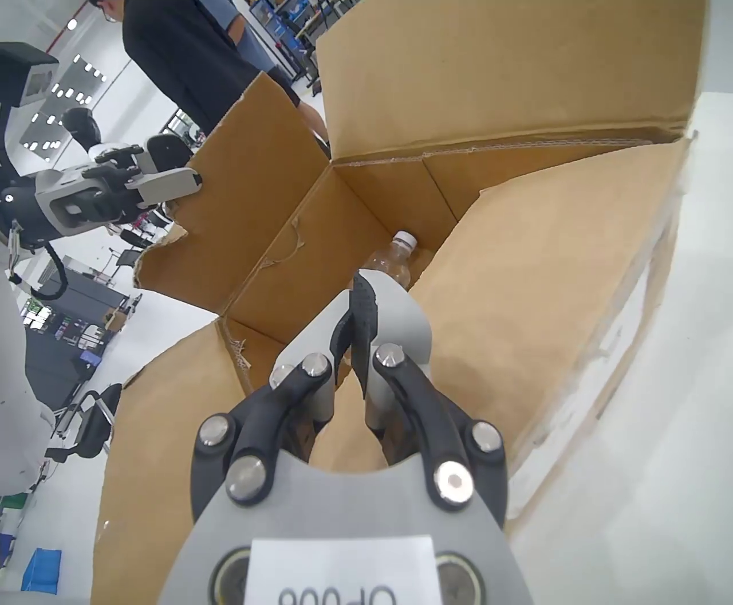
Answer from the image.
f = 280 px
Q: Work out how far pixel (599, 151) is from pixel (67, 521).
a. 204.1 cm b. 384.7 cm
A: b
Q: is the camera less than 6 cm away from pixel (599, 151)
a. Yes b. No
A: b
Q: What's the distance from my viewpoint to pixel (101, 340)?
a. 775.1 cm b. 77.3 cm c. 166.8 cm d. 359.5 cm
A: d
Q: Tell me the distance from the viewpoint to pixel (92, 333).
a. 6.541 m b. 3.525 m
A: b
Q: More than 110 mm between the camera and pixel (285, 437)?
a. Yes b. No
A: b
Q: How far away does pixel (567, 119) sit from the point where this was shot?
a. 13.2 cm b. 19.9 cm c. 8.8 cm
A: a
